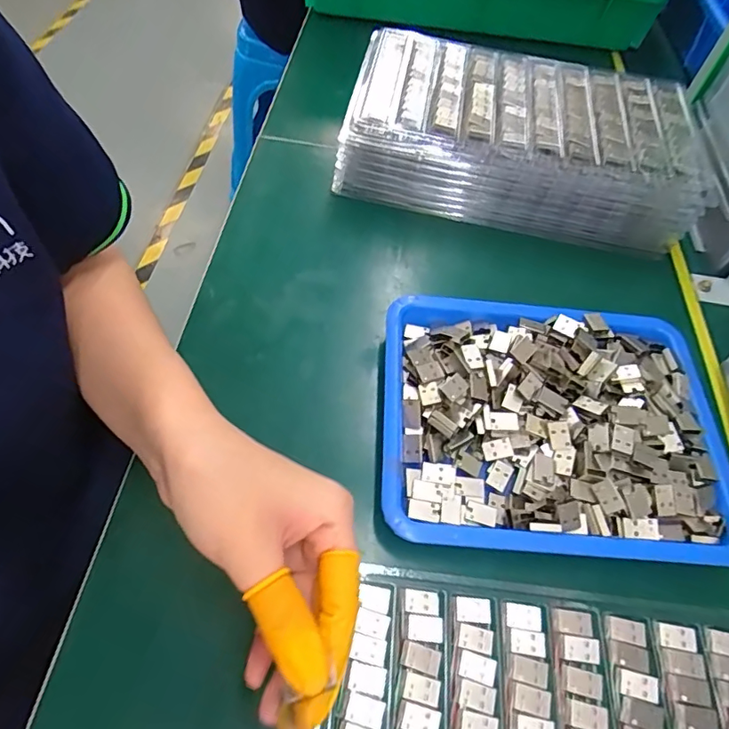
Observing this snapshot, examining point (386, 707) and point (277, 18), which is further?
point (277, 18)

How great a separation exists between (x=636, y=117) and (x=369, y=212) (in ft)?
0.798

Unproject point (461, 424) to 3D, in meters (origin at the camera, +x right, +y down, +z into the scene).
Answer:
(0.061, 0.037, 0.326)

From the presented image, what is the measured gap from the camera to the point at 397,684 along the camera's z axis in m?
0.264

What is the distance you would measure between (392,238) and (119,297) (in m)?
0.245

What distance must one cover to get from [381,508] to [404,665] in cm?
7.8

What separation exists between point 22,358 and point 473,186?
1.165ft

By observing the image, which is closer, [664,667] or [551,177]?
[664,667]

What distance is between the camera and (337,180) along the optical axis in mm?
455

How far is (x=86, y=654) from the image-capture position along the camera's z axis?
0.267m

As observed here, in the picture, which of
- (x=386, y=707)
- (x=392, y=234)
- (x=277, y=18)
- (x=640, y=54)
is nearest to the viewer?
(x=386, y=707)

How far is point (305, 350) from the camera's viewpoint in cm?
37.2

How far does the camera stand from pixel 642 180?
0.403m

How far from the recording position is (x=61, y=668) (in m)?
0.260

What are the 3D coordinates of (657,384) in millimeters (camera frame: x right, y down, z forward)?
(193, 13, 343)

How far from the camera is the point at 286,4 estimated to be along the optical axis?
99.9 centimetres

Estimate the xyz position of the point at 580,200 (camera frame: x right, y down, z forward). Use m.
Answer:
(0.178, -0.135, 0.423)

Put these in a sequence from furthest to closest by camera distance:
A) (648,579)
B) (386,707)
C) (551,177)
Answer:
1. (551,177)
2. (648,579)
3. (386,707)

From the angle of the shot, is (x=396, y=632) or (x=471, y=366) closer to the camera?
(x=396, y=632)

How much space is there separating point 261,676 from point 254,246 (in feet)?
1.036

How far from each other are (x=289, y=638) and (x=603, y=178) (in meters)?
0.393

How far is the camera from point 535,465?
1.057 ft

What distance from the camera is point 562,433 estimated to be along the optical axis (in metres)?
0.324
